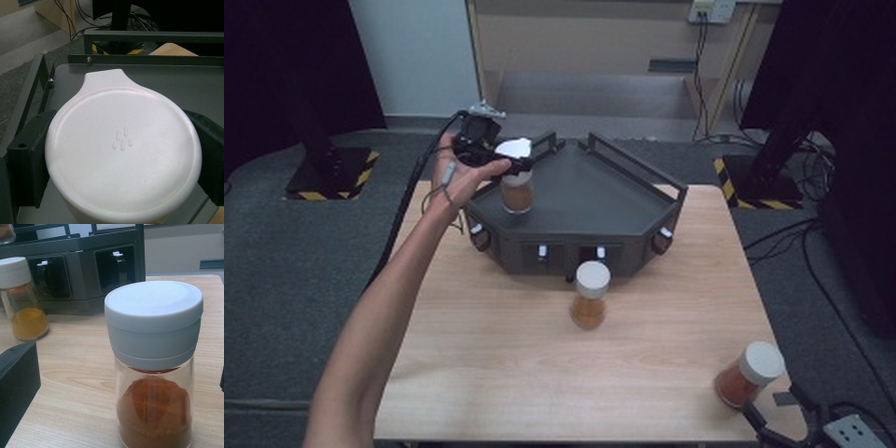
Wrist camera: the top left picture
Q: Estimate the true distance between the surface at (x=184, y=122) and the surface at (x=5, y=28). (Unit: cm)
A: Approximately 216 cm.
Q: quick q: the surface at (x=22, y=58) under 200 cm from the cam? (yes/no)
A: yes
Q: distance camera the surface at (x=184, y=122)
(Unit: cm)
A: I'd estimate 9 cm.
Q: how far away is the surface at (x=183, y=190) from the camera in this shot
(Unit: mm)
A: 74 mm from the camera.
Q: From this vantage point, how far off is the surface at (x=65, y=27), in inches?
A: I'd estimate 70 in.
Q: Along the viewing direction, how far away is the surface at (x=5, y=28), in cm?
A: 181 cm, roughly.
